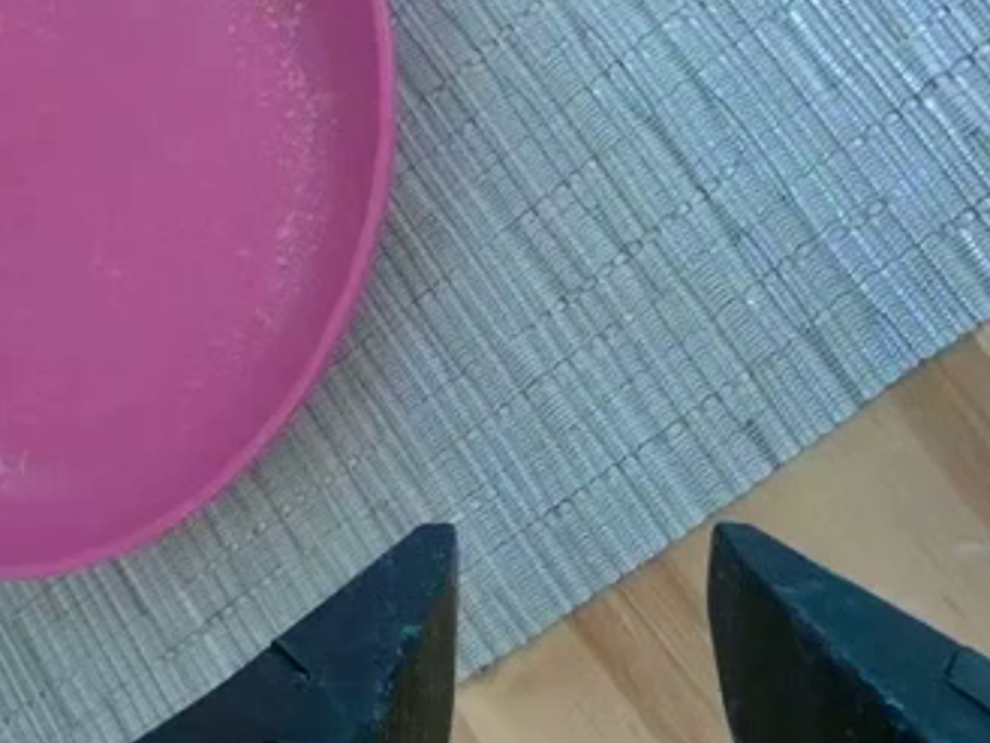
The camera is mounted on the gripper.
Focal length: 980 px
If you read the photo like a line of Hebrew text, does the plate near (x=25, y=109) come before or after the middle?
After
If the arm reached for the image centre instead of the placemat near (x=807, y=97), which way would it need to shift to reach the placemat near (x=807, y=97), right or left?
Right
